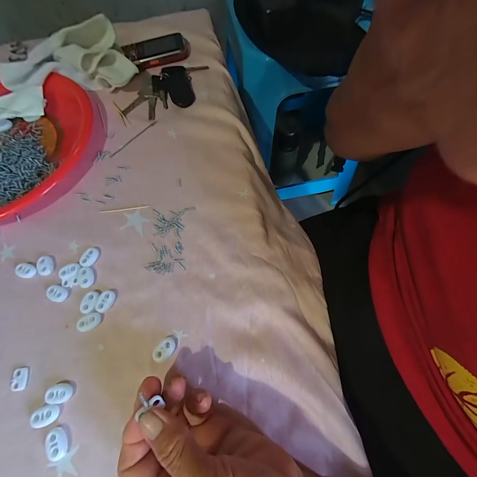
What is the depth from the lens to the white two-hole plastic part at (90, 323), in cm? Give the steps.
Edges: (76, 326), (102, 317)
Physical span across the view ≈ 2.7 cm
Apparent span = √((102 − 76)² + (326 − 317)²) = 28 px
Focal length ≈ 240 px
Distance from the camera = focal length × physical span ÷ apparent span = 240 × 2.7 ÷ 28 = 23.1 cm
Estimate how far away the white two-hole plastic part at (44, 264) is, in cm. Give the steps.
Edges: (45, 255), (45, 276)
Physical span across the view ≈ 2.2 cm
Apparent span = 276 − 255 = 21 px
Distance from the camera = focal length × physical span ÷ apparent span = 240 × 2.2 ÷ 21 = 25.1 cm
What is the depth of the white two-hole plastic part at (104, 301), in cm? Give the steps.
Edges: (111, 289), (100, 313)
Physical span across the view ≈ 2.6 cm
Apparent span = √((111 − 100)² + (313 − 289)²) = 26 px
Distance from the camera = focal length × physical span ÷ apparent span = 240 × 2.6 ÷ 26 = 24.0 cm
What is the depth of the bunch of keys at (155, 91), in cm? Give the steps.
Edges: (114, 105), (209, 68)
Physical span across the view ≈ 14.7 cm
Apparent span = √((209 − 114)² + (105 − 68)²) = 102 px
Distance from the camera = focal length × physical span ÷ apparent span = 240 × 14.7 ÷ 102 = 34.6 cm
